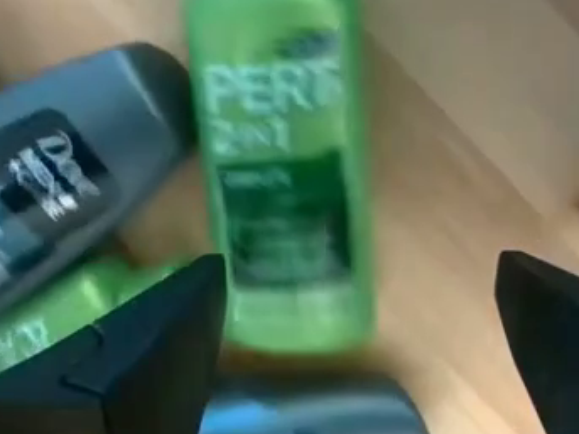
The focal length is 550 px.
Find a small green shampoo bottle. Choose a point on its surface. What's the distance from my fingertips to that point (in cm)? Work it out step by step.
Where the fingertips would meet: pixel (375, 287), depth ≈ 10.9 cm
Small green shampoo bottle: pixel (275, 157), depth ≈ 11.0 cm
Forward = object depth - fingertip depth = 11.0 - 10.9 = 0.1 cm
Right of the fingertips ≈ -2.0 cm
Down from the fingertips ≈ -2.6 cm
Distance = √(forward² + right² + down²) = √(0.1² + (-2.0)² + (-2.6)²) = 3.3 cm
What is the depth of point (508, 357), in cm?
13.9
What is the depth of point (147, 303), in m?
0.08
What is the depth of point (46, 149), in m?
0.12
